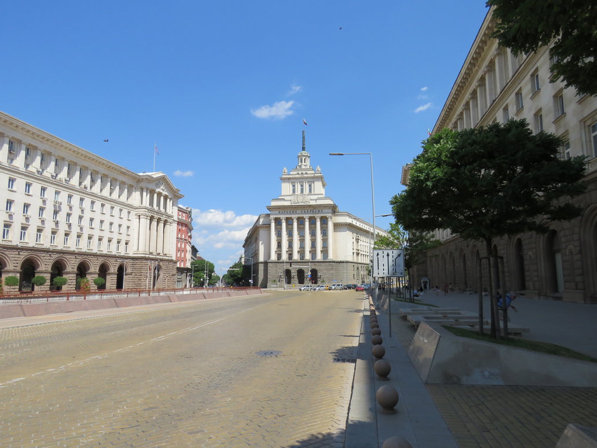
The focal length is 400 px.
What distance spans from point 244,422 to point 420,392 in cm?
289

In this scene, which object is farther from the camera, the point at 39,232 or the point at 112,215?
the point at 112,215

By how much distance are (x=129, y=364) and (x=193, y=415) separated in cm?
426

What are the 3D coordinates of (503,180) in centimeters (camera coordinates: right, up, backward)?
(507, 106, -993)

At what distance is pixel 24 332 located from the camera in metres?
15.7

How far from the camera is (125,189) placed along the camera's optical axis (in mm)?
70030

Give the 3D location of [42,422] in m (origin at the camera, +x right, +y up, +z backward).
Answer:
(-3.43, -2.65, -5.38)

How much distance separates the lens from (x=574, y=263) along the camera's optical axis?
21.9 m

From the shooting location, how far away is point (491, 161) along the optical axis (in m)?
9.63

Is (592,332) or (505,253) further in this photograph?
(505,253)

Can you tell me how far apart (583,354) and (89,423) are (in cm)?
960

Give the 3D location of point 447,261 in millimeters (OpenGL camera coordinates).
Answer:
(18551, -4642, -49941)

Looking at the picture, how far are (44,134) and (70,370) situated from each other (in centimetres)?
5367

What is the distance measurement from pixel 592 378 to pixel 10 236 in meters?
55.3

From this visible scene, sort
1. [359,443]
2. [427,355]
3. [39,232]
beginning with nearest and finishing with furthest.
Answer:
[359,443] → [427,355] → [39,232]

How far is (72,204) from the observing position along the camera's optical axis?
57.1 m

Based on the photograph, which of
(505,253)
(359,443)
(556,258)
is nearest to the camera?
(359,443)

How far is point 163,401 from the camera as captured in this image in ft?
20.8

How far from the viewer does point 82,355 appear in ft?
33.9

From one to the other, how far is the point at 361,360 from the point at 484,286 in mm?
31255

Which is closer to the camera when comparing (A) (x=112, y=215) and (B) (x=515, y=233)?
(B) (x=515, y=233)

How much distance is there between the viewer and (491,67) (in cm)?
3384

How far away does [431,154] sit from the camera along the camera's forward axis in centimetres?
1034
